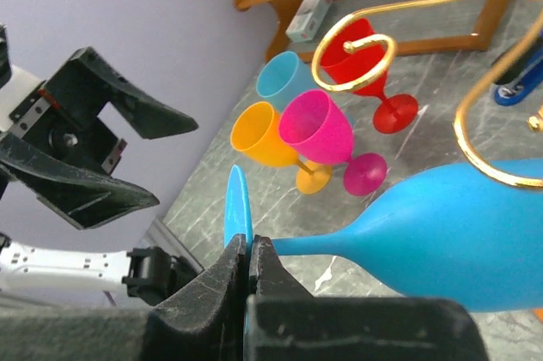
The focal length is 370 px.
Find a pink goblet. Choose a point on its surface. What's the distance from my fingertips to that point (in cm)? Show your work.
Where the fingertips would meet: pixel (254, 239), depth ≈ 14.9 cm
Pink goblet: pixel (316, 139), depth ≈ 45.5 cm
Forward = object depth - fingertip depth = 45.5 - 14.9 = 30.6 cm
Right of the fingertips ≈ 6.4 cm
Down from the fingertips ≈ -8.4 cm
Total distance = sqrt(forward^2 + right^2 + down^2) = sqrt(30.6^2 + 6.4^2 + (-8.4)^2) = 32.4 cm
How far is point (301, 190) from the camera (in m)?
0.659
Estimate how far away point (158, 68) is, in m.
0.829
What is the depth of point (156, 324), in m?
0.035
